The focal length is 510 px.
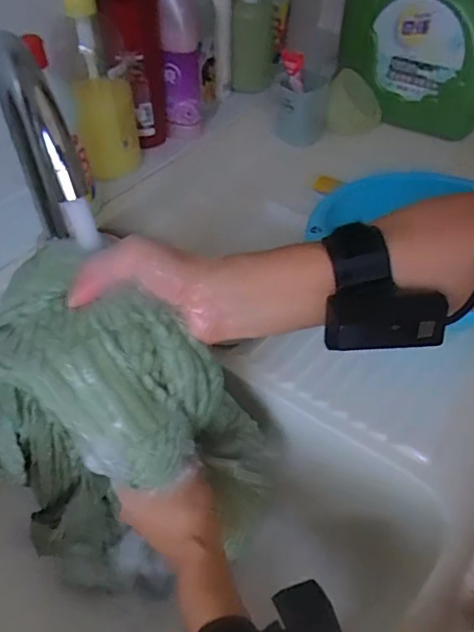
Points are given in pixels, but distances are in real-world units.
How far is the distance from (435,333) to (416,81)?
2.159 feet

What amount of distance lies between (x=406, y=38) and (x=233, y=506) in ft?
2.420

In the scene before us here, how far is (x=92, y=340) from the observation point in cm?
30.2

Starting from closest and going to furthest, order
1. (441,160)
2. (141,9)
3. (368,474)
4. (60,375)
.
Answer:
1. (60,375)
2. (368,474)
3. (141,9)
4. (441,160)

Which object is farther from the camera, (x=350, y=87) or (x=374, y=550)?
(x=350, y=87)

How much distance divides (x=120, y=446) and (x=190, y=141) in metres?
0.570

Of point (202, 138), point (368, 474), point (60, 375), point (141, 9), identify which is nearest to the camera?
point (60, 375)

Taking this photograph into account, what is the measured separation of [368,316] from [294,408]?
0.790ft

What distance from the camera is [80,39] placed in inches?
22.86

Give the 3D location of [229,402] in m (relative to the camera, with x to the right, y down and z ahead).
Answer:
(-0.007, 0.083, 0.490)

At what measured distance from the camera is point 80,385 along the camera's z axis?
0.975 feet

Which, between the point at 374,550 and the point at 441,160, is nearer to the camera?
the point at 374,550

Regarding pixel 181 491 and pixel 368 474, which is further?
pixel 368 474

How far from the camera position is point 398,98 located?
85.1 cm

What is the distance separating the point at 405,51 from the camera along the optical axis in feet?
2.662

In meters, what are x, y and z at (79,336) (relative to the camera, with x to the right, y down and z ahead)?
(-0.095, 0.012, 0.302)

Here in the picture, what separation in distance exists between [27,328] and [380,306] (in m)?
0.215

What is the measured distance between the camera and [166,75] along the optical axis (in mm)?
696

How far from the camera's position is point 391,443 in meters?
0.481

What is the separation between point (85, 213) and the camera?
0.320 m

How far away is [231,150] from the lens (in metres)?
0.824

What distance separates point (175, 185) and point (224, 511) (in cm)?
43.6

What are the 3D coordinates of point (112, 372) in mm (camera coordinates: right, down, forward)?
(-75, 34, 303)
